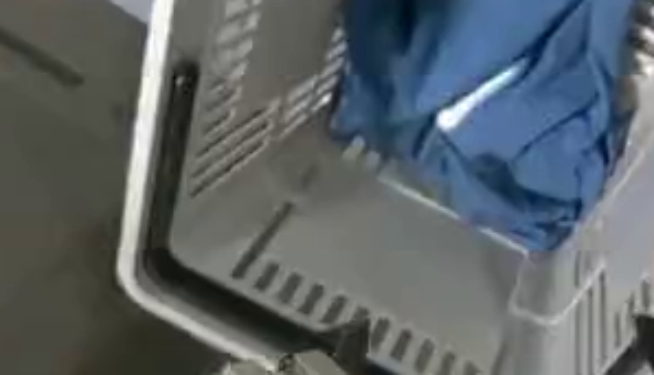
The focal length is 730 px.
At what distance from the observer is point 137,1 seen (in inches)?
23.28

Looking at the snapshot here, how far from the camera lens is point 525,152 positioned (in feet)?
1.542

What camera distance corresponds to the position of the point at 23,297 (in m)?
0.426

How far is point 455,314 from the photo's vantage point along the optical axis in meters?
0.473

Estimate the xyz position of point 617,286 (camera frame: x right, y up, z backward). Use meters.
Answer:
(0.176, -0.060, -0.416)

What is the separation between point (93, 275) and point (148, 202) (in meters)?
0.086

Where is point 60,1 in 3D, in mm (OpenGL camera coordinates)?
(-192, 139, -583)

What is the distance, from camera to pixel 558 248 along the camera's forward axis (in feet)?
1.663

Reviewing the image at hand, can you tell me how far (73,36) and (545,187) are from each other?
0.354 m

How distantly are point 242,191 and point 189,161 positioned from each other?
0.071 m

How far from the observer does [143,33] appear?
589 millimetres

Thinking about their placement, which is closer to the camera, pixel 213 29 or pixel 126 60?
pixel 213 29

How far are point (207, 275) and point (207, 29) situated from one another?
154 mm

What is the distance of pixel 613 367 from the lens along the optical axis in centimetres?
38.0

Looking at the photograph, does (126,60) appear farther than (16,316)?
Yes

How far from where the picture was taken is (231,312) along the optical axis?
0.443m

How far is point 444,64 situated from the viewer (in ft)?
1.455

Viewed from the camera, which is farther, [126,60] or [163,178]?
[126,60]

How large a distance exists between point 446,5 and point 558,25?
7.0cm

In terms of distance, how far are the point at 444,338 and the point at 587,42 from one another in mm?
209

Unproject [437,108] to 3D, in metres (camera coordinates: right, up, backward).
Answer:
(0.071, 0.050, -0.454)
